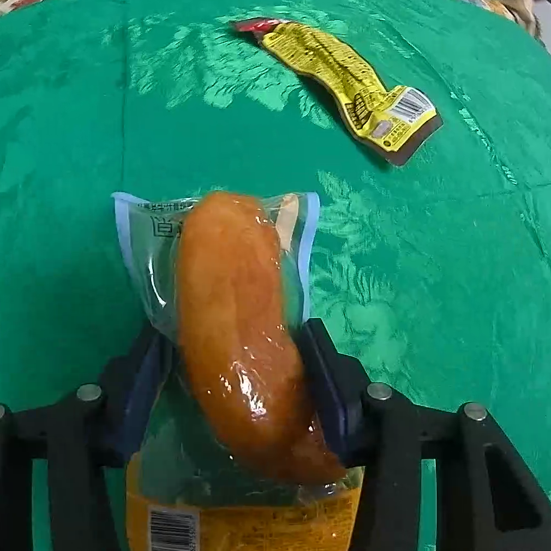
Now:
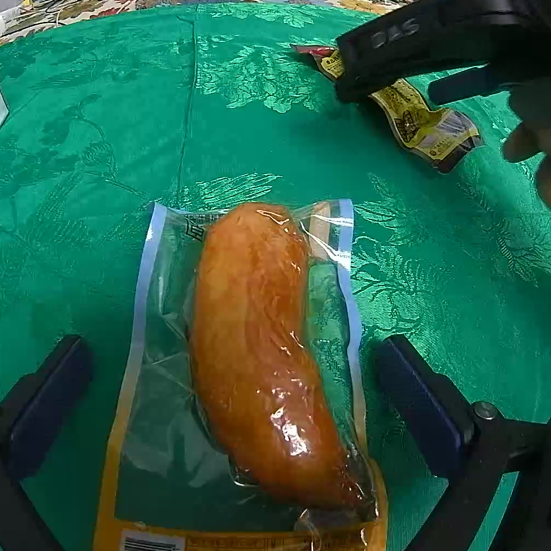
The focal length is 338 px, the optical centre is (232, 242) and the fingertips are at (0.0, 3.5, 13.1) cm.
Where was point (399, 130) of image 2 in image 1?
[350, 116]
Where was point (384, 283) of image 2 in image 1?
[338, 298]
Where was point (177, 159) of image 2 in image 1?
[118, 183]
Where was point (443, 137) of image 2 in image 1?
[397, 123]
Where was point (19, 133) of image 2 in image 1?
out of view
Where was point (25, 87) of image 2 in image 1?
out of view
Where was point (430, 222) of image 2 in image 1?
[385, 221]
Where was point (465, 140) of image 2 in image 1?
[421, 126]
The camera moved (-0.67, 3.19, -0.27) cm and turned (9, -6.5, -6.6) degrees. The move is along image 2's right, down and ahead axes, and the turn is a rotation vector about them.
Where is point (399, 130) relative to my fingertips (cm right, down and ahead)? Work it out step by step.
Match in image 1: (350, 116)
Lens distortion: too large to triangulate
Depth by eye ≈ 17.2 cm
Right of the camera ≈ 9.7 cm
Down from the camera ≈ -6.6 cm
From the fingertips = (right, down, depth) − fingertips = (9.7, -6.6, 17.2) − (0.0, 3.5, 13.1) = (9.7, -10.1, 4.1) cm
Between the fingers? no
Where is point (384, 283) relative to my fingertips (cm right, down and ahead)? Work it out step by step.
Match in image 1: (338, 298)
Lens distortion: large, but it mostly cancels out here
With the camera's turn undone = (338, 298) rotated by (-9, 6.5, 6.6) degrees = (376, 374)
Parallax in y = 374 − 283 = 91 px
Pixels from centre = 374 − 242 = 132 px
Depth = (focal length × move down − pixels from centre × move ahead) / parallax = (338 × 3.19 − 132 × (-0.27)) / 91 = (1078.22 − (-35.64)) / 91 = 1113.86 / 91 = 12.2 cm
Right of the camera ≈ 6.0 cm
Down from the camera ≈ 1.6 cm
From the fingertips = (right, down, depth) − fingertips = (6.0, 1.6, 12.2) − (0.0, 3.5, 13.1) = (6.0, -1.9, -0.9) cm
Between the fingers? no
